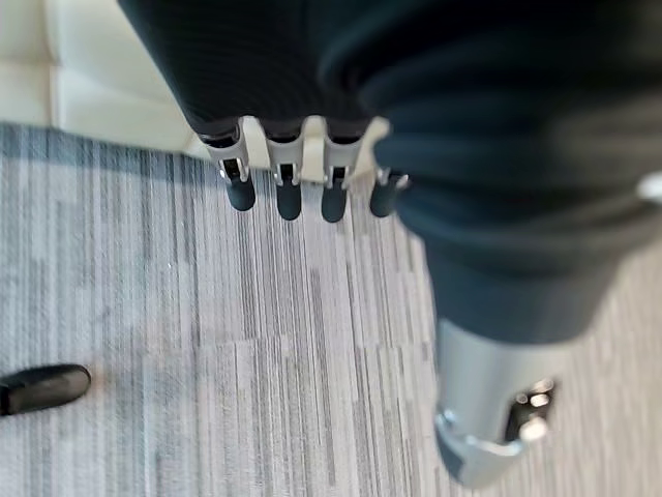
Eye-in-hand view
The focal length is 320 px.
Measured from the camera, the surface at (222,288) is 24.9 inches away.
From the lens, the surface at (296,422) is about 27.1 inches away.
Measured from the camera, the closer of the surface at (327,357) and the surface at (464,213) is the surface at (464,213).
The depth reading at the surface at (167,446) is 21.9 inches.
